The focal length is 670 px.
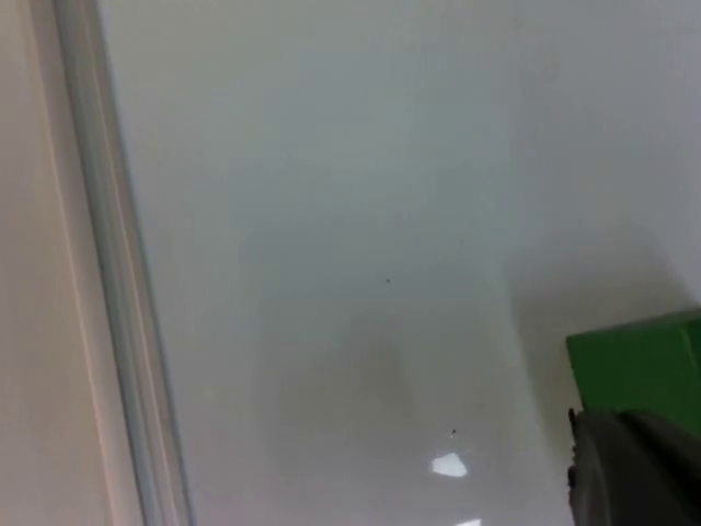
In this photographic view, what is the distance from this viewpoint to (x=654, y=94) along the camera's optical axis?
0.734ft

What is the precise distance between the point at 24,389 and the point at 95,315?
0.024 metres

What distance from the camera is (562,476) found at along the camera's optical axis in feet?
0.628

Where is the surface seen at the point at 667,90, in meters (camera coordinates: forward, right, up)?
(0.225, 0.104, 0.061)

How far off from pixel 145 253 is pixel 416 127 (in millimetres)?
87

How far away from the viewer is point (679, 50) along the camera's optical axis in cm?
22.9

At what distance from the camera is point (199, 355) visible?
0.176 meters

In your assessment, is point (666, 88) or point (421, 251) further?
point (666, 88)

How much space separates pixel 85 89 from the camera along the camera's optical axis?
0.183m

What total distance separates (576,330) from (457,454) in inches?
2.06

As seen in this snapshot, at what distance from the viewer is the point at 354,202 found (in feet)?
0.635

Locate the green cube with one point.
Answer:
[641, 367]

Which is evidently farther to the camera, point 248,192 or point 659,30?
point 659,30

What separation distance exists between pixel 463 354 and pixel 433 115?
0.073m

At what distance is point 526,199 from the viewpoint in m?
0.206

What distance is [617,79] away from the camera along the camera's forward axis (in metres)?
0.222

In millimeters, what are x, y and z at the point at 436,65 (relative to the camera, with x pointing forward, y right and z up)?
(208, 25, 65)

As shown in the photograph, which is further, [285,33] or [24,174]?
[285,33]
